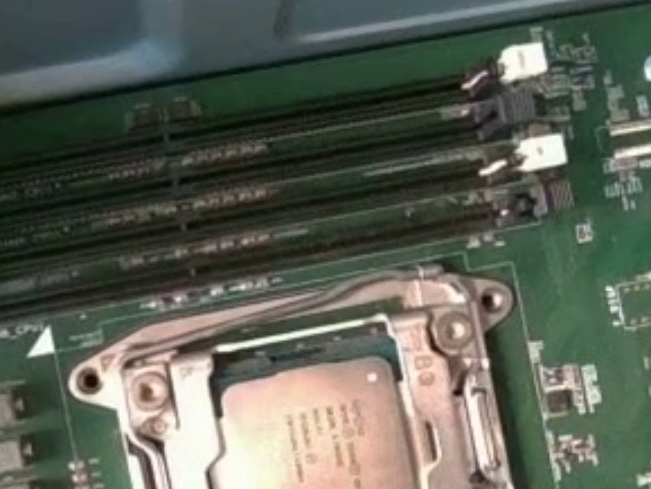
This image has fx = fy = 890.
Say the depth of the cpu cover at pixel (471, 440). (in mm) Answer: about 200 millimetres
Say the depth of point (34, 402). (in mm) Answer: about 193 millimetres
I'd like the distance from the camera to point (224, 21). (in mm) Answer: about 183 millimetres
